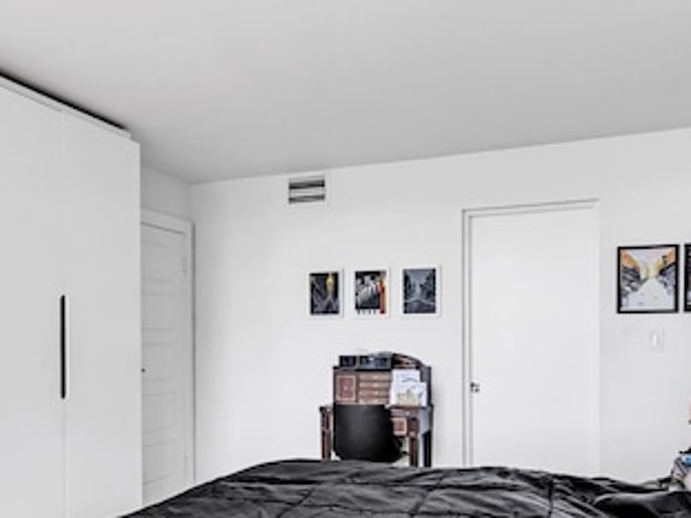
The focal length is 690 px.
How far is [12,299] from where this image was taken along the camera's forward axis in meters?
3.05

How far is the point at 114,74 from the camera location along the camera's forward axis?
10.6ft

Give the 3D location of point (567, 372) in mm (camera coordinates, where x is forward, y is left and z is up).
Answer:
(4502, -1410, -743)

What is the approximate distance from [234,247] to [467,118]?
2.13 metres

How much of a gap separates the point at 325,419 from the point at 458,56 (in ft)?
8.20

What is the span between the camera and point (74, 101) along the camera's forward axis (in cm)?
356

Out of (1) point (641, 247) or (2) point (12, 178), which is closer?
(2) point (12, 178)

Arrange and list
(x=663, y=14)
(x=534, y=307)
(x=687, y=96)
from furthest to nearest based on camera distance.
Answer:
(x=534, y=307), (x=687, y=96), (x=663, y=14)

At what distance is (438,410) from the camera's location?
4687 millimetres

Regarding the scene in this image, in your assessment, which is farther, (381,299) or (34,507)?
(381,299)

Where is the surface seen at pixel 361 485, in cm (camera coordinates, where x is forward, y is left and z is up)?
(217, -5, -74)

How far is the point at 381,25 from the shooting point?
2.82 meters

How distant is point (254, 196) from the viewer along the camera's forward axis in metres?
5.33

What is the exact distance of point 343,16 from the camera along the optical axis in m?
2.73

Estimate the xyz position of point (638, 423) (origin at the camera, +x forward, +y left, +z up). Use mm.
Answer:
(4242, -1755, -1008)

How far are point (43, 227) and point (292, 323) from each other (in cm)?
223

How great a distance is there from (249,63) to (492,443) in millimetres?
2920

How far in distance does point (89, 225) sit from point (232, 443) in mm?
2314

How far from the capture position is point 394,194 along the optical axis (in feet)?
16.3

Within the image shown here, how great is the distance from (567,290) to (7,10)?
353 cm

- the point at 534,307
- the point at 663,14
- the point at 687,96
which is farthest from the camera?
the point at 534,307

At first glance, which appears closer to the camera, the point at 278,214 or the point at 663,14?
the point at 663,14

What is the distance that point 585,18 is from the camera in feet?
9.34
